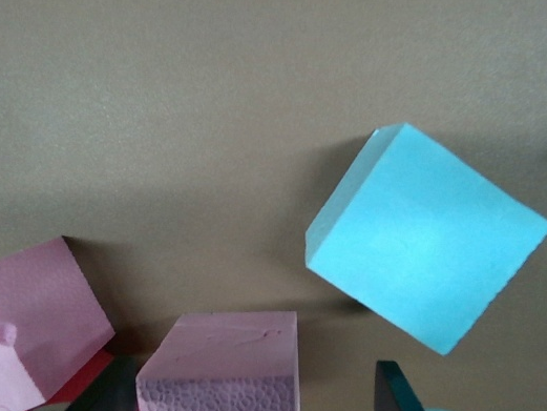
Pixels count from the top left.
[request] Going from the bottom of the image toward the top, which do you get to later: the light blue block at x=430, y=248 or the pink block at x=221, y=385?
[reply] the light blue block
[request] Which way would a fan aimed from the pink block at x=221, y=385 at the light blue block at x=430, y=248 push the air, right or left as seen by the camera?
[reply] right
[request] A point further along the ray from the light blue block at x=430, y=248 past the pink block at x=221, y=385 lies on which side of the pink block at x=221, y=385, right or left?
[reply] left
